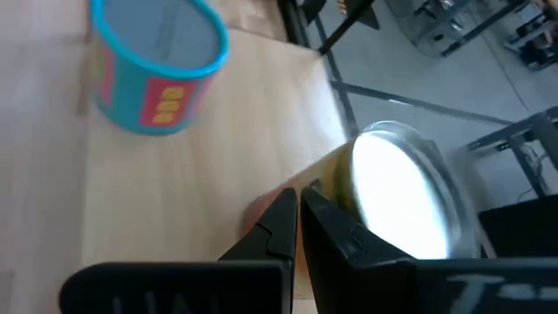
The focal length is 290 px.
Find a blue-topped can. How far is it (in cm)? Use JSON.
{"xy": [157, 64], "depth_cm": 12.3}
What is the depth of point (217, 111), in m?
0.198
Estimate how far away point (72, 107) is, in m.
0.190
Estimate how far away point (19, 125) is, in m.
0.171
